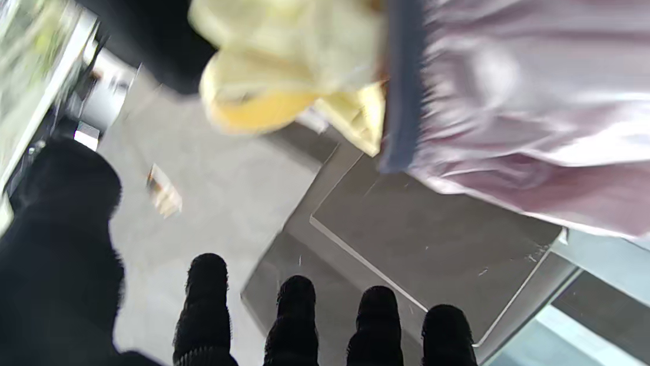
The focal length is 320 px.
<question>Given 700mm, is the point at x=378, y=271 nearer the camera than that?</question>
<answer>yes</answer>
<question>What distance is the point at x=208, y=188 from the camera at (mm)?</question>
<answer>785</answer>
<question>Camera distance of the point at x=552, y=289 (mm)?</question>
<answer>423</answer>
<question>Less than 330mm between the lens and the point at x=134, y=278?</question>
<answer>no</answer>
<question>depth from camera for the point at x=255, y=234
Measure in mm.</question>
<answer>668</answer>
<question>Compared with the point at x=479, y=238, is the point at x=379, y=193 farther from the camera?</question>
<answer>yes</answer>
